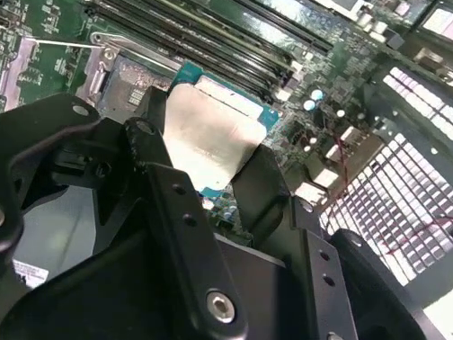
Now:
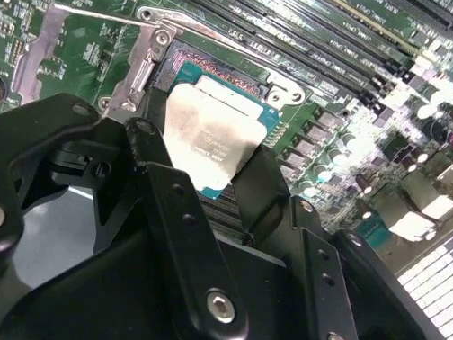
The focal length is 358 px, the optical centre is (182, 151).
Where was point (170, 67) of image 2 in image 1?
[117, 75]
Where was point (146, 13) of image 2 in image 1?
[98, 37]
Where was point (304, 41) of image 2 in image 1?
[214, 55]
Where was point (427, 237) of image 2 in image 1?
[322, 202]
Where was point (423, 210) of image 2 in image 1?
[315, 180]
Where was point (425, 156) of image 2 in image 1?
[314, 138]
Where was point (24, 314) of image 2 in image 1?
on the gripper
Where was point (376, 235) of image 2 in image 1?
hidden
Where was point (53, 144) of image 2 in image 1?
on the gripper
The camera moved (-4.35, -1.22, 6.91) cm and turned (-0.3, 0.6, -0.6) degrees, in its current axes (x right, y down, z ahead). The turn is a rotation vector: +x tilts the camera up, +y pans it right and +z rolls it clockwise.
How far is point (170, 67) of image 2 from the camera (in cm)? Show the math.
Match in image 1: (117, 75)
Lens distortion: small
Corrected for the turn = (117, 75) rotated by (0.3, -0.6, 0.6) degrees = (114, 72)
Shift in x = 114 - 170 = -56 px
Pixels from centre = 114 - 182 = -68 px
Depth = (focal length * move right - pixels from centre * move ahead) / shift = (358 * (-4.35) - (-68) * 6.91) / (-56) = (-1557.3 - (-469.88)) / (-56) = -1087.42 / (-56) = 19.4 cm
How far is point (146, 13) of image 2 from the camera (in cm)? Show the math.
Match in image 1: (98, 37)
Lens distortion: small
Corrected for the turn = (98, 37) rotated by (0.3, -0.6, 0.6) degrees = (95, 34)
Shift in x = 95 - 146 = -51 px
Pixels from centre = 95 - 182 = -87 px
Depth = (focal length * move right - pixels from centre * move ahead) / shift = (358 * (-4.35) - (-87) * 6.91) / (-51) = (-1557.3 - (-601.17)) / (-51) = -956.13 / (-51) = 18.7 cm
